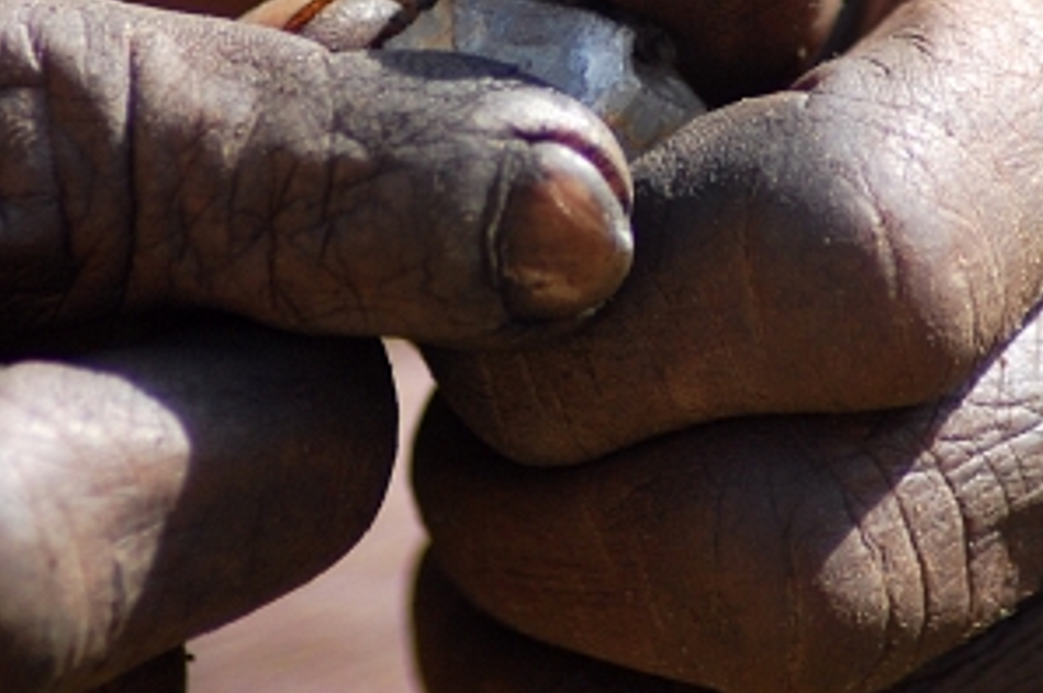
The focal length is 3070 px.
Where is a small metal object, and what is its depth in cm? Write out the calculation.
Pixel: (561, 54)
Opposite edges: (435, 1), (701, 113)
Size in pixels = √((701 - 435)² + (113 - 1)²) = 289 px
Physical size ≈ 2.2 cm
Distance = focal length × physical size / size in pixels = 3070 × 2.2 / 289 = 23.4 cm
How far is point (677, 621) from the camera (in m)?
0.223
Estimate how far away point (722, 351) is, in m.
0.219
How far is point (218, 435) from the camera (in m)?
0.212
